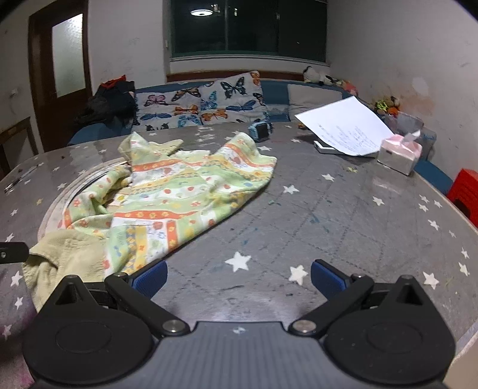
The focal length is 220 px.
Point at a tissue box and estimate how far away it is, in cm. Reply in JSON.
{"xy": [400, 154], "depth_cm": 37.8}
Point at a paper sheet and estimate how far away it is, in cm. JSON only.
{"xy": [346, 125], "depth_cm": 49.6}
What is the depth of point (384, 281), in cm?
18.4
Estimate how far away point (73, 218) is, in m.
0.233
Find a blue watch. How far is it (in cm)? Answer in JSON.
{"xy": [260, 130], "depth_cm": 48.5}
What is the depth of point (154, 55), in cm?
163.9
